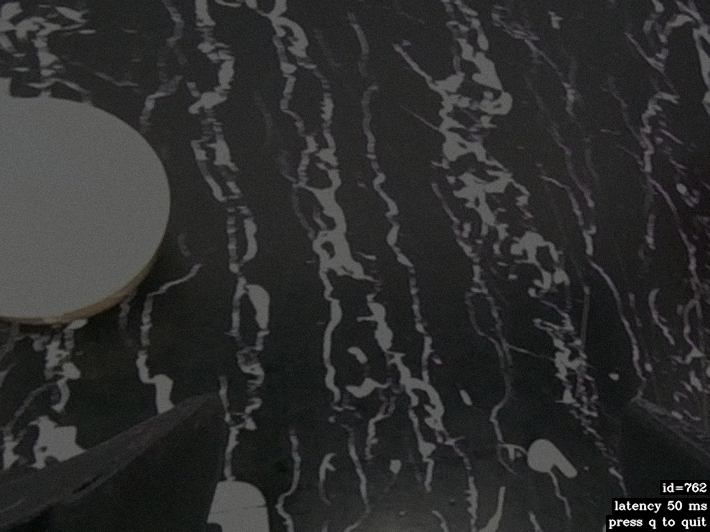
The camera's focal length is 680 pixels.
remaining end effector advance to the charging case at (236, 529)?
5.6 cm
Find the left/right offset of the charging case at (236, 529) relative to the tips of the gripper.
9.2 cm to the left
